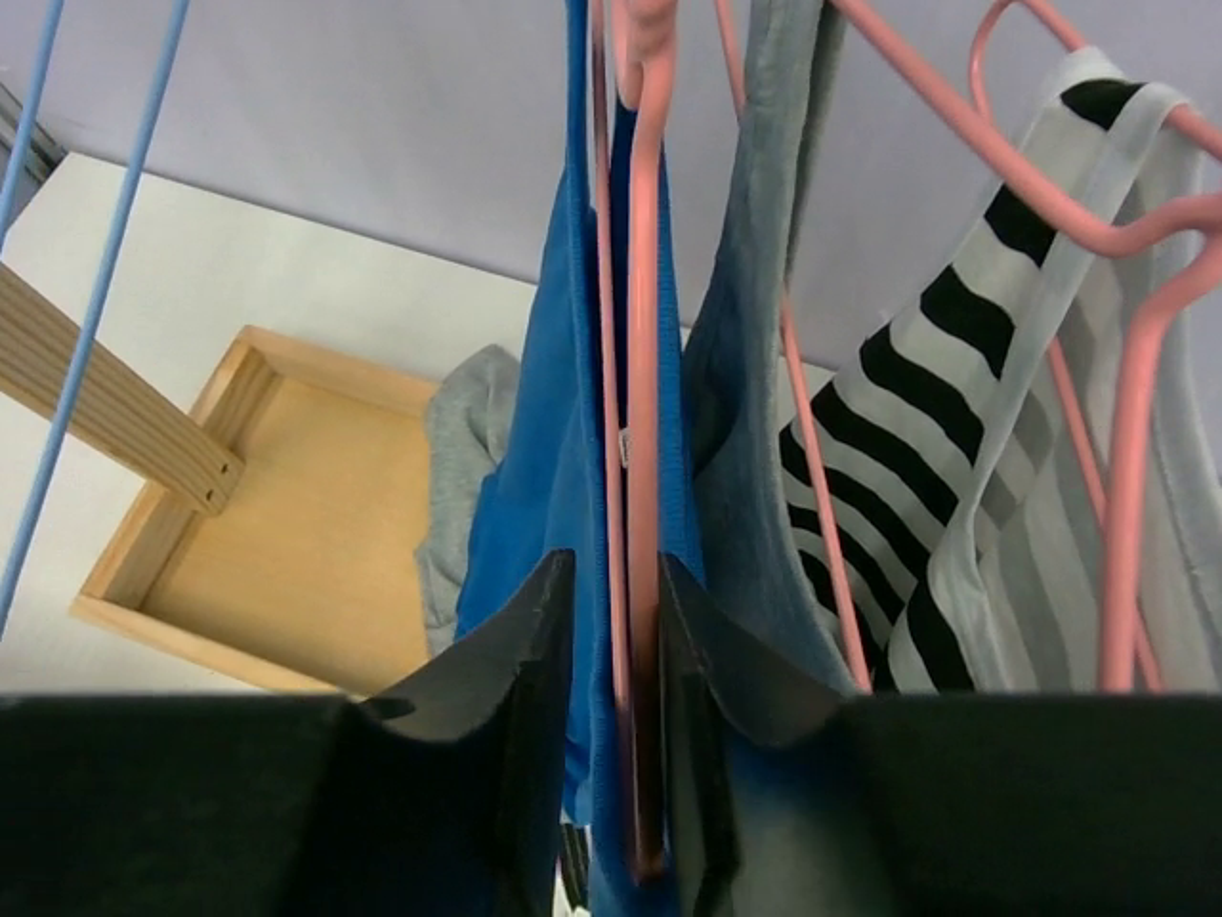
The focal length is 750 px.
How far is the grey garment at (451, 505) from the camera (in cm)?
56.4
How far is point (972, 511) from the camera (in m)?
0.263
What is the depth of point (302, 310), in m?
0.638
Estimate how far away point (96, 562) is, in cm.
49.8
